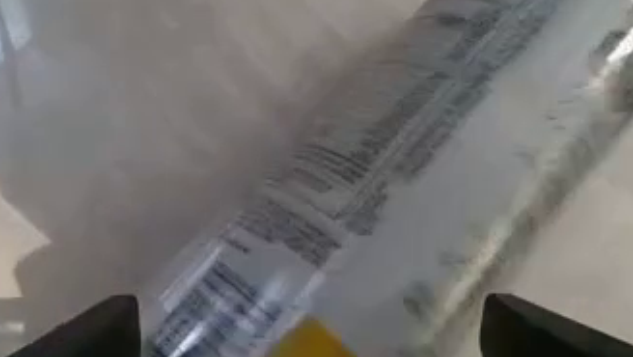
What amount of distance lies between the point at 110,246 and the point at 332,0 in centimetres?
9.9

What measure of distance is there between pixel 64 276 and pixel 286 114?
3.08 inches

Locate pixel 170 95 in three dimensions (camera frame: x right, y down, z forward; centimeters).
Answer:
(-4.2, -2.4, 17.7)

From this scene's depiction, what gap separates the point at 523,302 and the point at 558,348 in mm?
18

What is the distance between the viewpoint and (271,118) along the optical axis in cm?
18.5

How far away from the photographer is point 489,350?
4.19 inches

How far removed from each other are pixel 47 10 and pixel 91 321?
0.372ft

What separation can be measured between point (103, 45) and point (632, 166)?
6.92 inches

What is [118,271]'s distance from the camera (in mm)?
166

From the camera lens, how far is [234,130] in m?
0.181

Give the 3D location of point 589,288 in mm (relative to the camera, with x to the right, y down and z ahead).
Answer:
(88, 36, 209)

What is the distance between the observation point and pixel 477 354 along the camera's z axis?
19.6cm

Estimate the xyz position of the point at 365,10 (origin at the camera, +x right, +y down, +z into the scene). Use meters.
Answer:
(0.015, -0.052, 0.198)

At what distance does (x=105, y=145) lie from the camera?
169mm

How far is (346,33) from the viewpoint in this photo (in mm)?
195

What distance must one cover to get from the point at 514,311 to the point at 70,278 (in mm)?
117

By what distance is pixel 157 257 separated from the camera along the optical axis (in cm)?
17.0

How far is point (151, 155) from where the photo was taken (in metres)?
0.173
